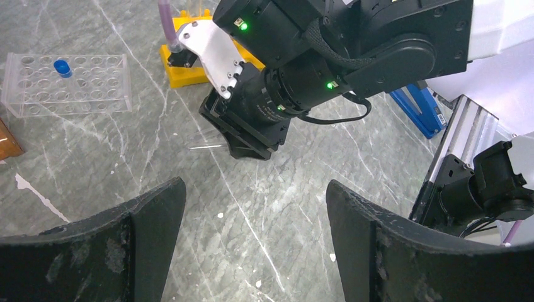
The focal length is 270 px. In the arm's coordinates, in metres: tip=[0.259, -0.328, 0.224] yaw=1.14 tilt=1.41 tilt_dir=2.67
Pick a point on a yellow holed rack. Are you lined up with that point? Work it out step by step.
Yellow holed rack: at (184, 77)
Spot straight below the gripper: (217, 250)
Gap right in the image ≈ -0.076 m
Gap up in the image ≈ 0.240 m
Image right, in the arm's axes = (cos(yaw), sin(yaw)) = (cos(1.14), sin(1.14)) = (0.418, 0.909)
Image up, in the arm's axes = (-sin(yaw), cos(yaw)) = (-0.909, 0.418)
Move = gap right × image right + gap up × image up = -0.076 × (0.418, 0.909) + 0.240 × (-0.909, 0.418) = (-0.250, 0.031) m
New position = tip + move = (0.259, -0.328) + (-0.250, 0.031) = (0.009, -0.297) m
Distance to move = √((-0.250)² + 0.031²) = 0.252 m
Lined up (within 0.02 m)? 0.252 ≥ 0.02, so no
